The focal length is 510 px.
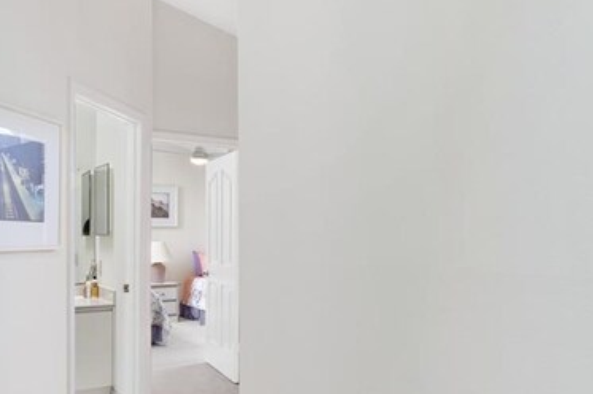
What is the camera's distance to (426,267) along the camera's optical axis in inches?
53.5

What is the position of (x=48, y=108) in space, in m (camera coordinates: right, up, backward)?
(-1.22, 0.43, -2.50)

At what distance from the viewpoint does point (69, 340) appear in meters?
2.57

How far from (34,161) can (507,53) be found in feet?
6.73

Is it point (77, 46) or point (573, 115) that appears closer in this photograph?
point (573, 115)

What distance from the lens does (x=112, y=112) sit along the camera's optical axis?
3106mm

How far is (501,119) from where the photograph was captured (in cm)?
119

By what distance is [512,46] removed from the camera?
1183 millimetres

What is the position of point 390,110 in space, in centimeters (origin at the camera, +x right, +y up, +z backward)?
(27, 25, -151)

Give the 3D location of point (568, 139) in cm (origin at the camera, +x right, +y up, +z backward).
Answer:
(55, 11, -107)

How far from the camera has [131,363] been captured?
10.9 feet

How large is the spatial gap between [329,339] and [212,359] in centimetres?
348

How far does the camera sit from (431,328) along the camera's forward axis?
133cm

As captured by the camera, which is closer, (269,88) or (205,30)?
(269,88)

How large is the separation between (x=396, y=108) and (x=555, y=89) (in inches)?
18.4

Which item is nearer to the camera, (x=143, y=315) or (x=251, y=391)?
(x=251, y=391)

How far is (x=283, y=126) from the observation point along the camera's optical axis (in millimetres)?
1992

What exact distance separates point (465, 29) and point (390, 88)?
0.27m

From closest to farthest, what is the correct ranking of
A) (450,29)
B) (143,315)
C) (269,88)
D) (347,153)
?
(450,29)
(347,153)
(269,88)
(143,315)

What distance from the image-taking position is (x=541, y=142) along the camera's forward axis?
1.11 m

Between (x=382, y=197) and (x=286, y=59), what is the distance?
0.76 m

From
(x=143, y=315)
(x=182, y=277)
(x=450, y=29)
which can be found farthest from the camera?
(x=182, y=277)

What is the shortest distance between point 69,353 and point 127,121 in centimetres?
150
